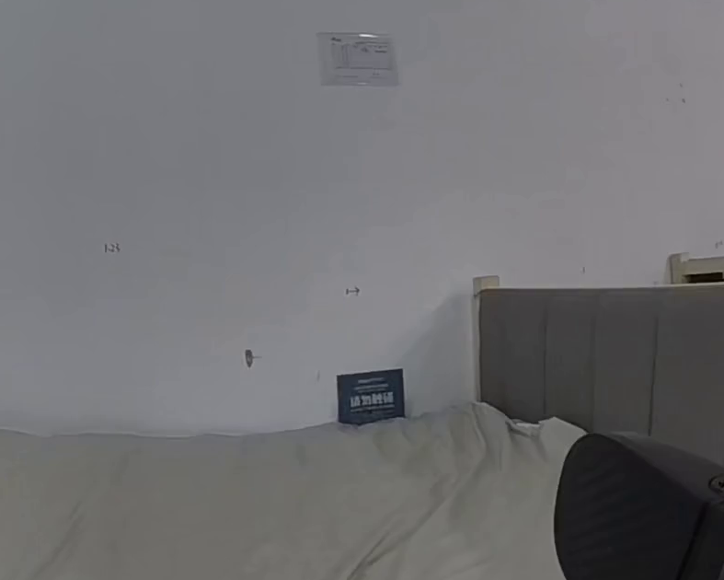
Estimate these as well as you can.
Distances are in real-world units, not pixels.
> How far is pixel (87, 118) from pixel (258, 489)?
Looks like 0.98 m.
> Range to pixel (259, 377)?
I'd estimate 1.29 m.
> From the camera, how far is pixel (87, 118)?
The depth is 1.15 m.
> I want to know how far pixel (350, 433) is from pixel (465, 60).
1.09 m
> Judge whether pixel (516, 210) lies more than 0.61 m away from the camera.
yes
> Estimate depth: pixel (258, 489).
Maybe 0.85 m.
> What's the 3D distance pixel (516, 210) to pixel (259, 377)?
About 0.85 m, straight-line.
